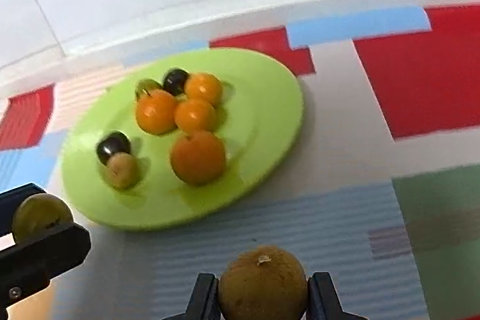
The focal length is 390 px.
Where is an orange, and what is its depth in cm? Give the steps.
Location: (198, 153)
Opposite edges: (170, 164), (224, 152)
Span in pixels = √((224 − 170)² + (164 − 152)²) = 55 px
Actual span ≈ 4.0 cm
Distance from the camera = focal length × actual span / span in pixels = 390 × 4.0 / 55 = 28.4 cm
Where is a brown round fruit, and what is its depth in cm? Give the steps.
Location: (262, 291)
Opposite edges: (218, 292), (306, 292)
Span in pixels = 306 − 218 = 88 px
Actual span ≈ 2.5 cm
Distance from the camera = focal length × actual span / span in pixels = 390 × 2.5 / 88 = 11.1 cm
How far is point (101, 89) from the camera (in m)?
0.42
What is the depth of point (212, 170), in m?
0.27
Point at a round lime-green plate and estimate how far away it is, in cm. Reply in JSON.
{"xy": [262, 104], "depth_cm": 32.8}
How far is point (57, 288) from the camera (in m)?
0.26
